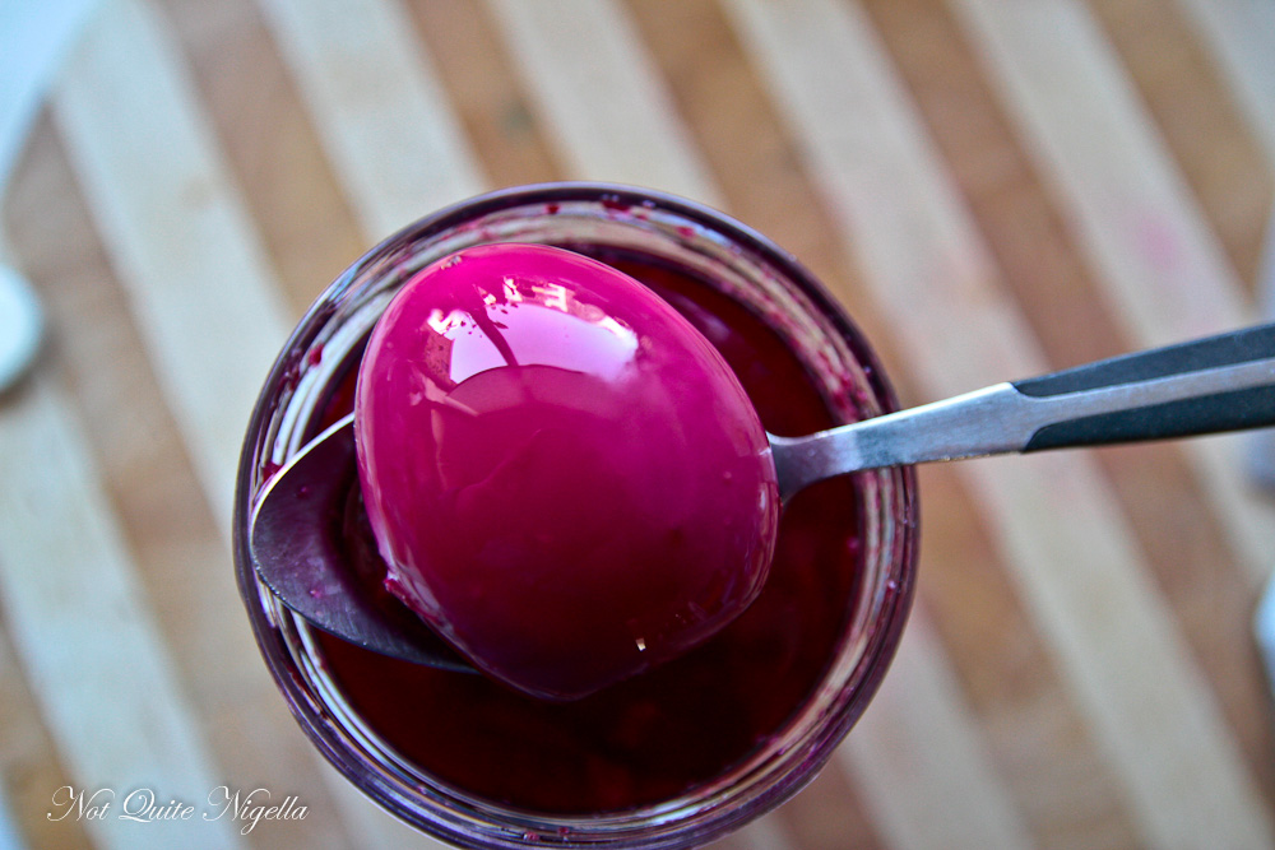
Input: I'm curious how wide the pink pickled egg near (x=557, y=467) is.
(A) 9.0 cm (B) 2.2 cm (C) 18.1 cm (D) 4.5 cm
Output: D
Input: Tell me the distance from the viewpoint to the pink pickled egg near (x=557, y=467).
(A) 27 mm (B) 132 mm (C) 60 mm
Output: B
